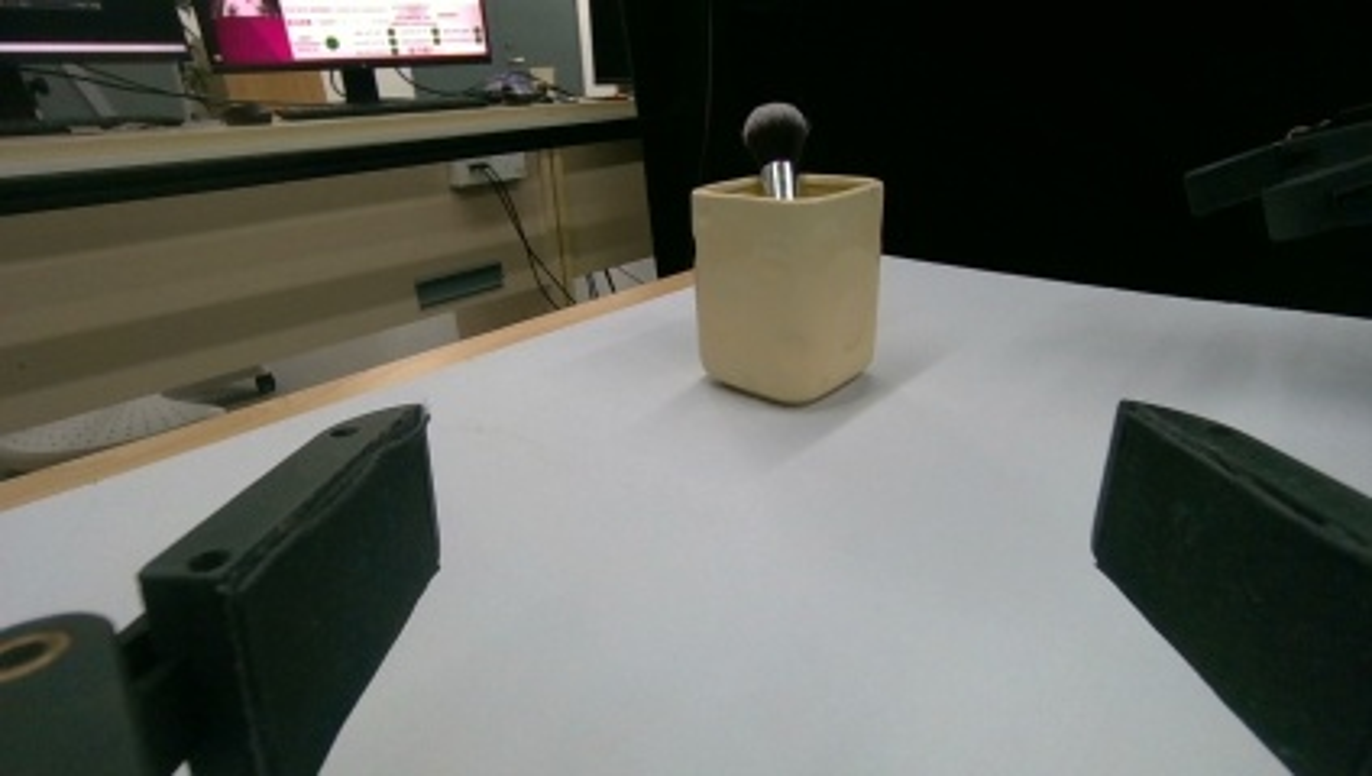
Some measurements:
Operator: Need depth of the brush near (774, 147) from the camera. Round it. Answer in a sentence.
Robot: The distance from the camera to the brush near (774, 147) is 40 cm.
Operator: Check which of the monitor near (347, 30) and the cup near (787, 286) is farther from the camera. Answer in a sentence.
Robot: Comparing the cup near (787, 286) and the monitor near (347, 30), the more distant object is the monitor.
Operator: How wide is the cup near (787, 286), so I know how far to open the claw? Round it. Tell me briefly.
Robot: The estimated width of the cup near (787, 286) is 9 cm.
